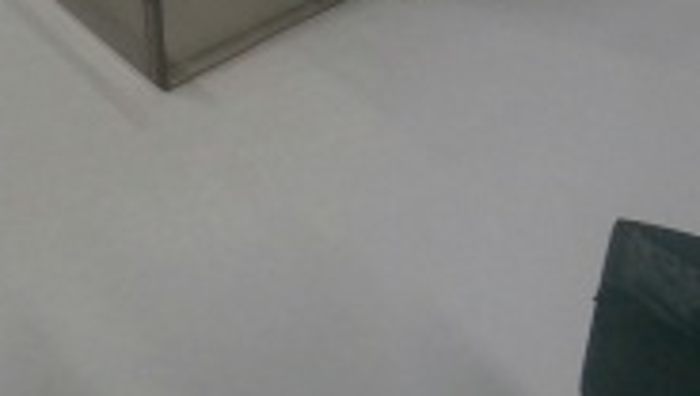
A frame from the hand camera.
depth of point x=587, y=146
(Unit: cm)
The depth at point x=587, y=146 is 23.3 cm.
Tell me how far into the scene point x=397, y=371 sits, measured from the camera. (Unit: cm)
The camera sees point x=397, y=371 at a depth of 17.5 cm.
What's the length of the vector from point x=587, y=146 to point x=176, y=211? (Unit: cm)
The straight-line distance between point x=587, y=146 and point x=176, y=211 is 10.9 cm.
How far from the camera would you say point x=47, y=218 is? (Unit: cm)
The distance between the lens and point x=47, y=218 is 19.0 cm.
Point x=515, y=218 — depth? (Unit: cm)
The depth at point x=515, y=218 is 21.1 cm.
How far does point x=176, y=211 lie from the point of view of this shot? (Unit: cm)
Along the camera's viewing axis, point x=176, y=211 is 19.7 cm out.
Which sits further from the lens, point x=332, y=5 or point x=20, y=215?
Out of point x=20, y=215 and point x=332, y=5, the one further from the camera is point x=332, y=5.
